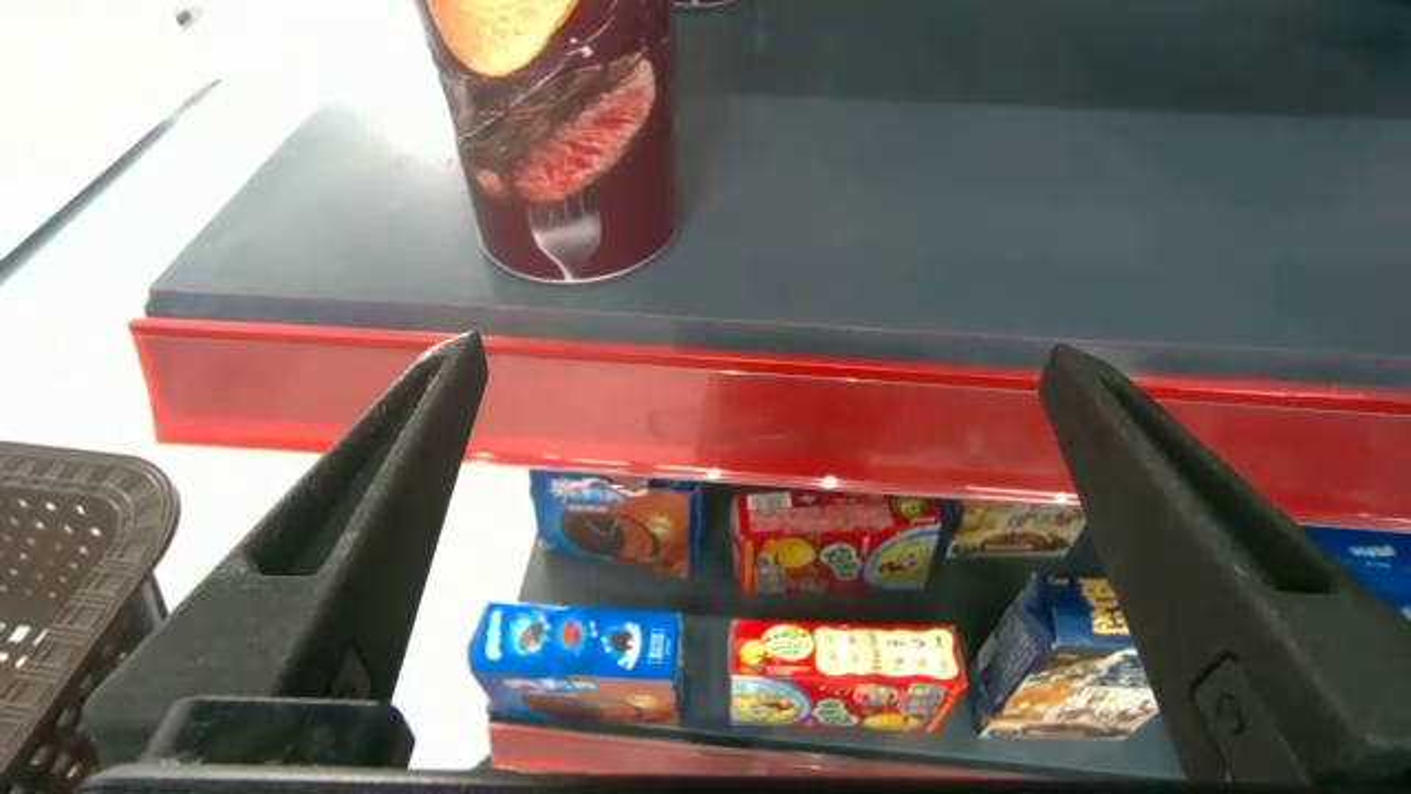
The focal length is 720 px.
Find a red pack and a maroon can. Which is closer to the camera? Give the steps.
Red pack: pixel (825, 541), depth ≈ 56.3 cm
Maroon can: pixel (556, 65), depth ≈ 17.9 cm
Depths: 17.9 < 56.3
Closer to the camera: maroon can
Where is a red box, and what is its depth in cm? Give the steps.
Pixel: (821, 673)
Edges: (732, 673), (963, 679)
Apparent span = √((963 − 732)² + (679 − 673)²) = 231 px
Actual span ≈ 15.6 cm
Depth = focal length × actual span ÷ apparent span = 720 × 15.6 ÷ 231 = 48.6 cm
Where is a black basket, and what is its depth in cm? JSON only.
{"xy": [84, 499], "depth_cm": 25.2}
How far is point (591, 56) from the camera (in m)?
0.18
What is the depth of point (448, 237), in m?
0.24
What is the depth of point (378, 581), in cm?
8.7
